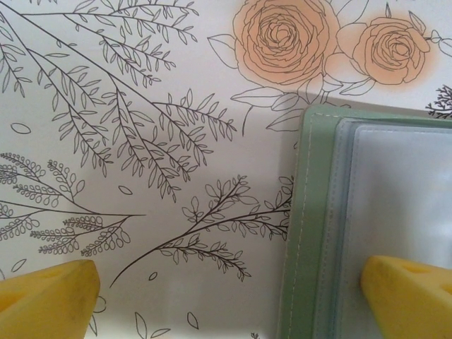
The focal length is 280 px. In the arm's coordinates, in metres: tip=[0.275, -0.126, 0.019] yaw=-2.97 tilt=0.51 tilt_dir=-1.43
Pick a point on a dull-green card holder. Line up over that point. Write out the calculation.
Dull-green card holder: at (308, 301)
Spot straight below the gripper: (233, 263)
Gap right in the picture ≈ 0.027 m
Gap up in the picture ≈ -0.014 m
Picture right, in the arm's axes = (cos(yaw), sin(yaw)) = (cos(-2.97), sin(-2.97)) = (-0.985, -0.171)
Picture up, in the arm's axes = (-sin(yaw), cos(yaw)) = (0.171, -0.985)
Move = gap right × picture right + gap up × picture up = 0.027 × (-0.985, -0.171) + (-0.014) × (0.171, -0.985) = (-0.029, 0.009) m
Goal = tip + move = (0.275, -0.126) + (-0.029, 0.009) = (0.246, -0.117) m
Length of the move = √((-0.029)² + 0.009²) = 0.030 m
Already lined up (within 0.02 m)? 0.030 ≥ 0.02, so no
